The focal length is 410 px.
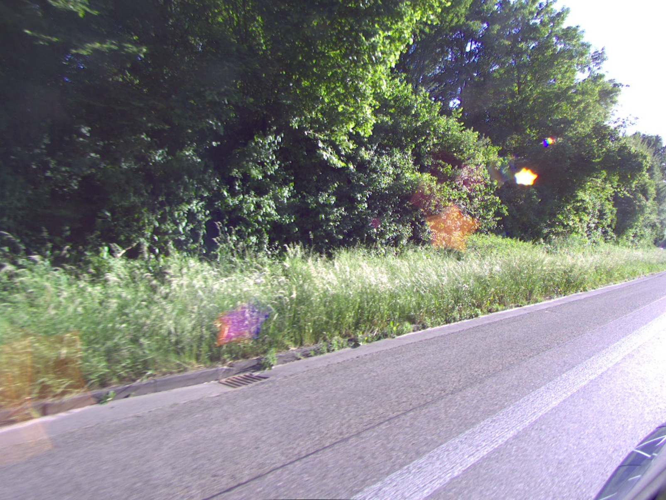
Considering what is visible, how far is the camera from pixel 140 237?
25.3 ft

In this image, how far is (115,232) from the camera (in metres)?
7.97

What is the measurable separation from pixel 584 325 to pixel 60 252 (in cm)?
1004

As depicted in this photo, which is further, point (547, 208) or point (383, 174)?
point (547, 208)

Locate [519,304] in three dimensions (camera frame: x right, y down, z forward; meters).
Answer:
(4.95, 1.39, 11.28)

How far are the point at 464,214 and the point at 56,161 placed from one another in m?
14.0

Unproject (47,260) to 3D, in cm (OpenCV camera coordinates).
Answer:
(-470, 17, 660)

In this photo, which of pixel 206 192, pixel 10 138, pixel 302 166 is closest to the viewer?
pixel 10 138

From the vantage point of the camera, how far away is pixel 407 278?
27.4ft

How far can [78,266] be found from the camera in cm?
736

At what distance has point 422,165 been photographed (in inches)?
619

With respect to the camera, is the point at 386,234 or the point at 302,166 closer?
the point at 302,166

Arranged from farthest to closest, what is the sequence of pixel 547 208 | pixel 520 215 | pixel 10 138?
pixel 547 208, pixel 520 215, pixel 10 138

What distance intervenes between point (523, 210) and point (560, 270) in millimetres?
7928

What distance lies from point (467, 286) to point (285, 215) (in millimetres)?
4585

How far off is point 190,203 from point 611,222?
136 feet

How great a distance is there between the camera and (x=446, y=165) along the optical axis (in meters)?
17.4

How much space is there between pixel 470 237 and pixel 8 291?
14384 millimetres

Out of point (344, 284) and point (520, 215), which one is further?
point (520, 215)

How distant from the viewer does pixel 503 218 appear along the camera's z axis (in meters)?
20.2

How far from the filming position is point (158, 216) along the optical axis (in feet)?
29.7

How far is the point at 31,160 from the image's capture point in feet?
23.3

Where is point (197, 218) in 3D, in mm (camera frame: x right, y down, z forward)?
(-2890, -652, 8711)
